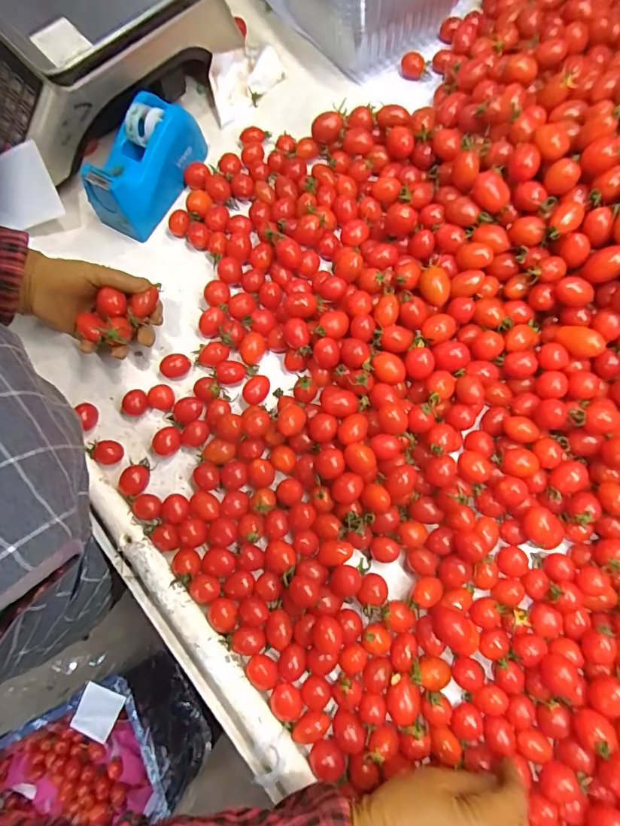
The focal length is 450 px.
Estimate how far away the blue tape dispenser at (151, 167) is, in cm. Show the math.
Edge pixels: (187, 111), (102, 222)
Actual size: about 15.1 cm
Size in pixels = sqrt((187 - 102)^2 + (222 - 111)^2) = 140 px
Distance = focal length * actual size / size in pixels = 450 * 15.1 / 140 = 48.5 cm
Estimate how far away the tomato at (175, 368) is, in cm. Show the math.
Edge pixels: (159, 366), (191, 366)
Actual size: about 3.3 cm
Size in pixels = 191 - 159 = 32 px
Distance = focal length * actual size / size in pixels = 450 * 3.3 / 32 = 46.4 cm
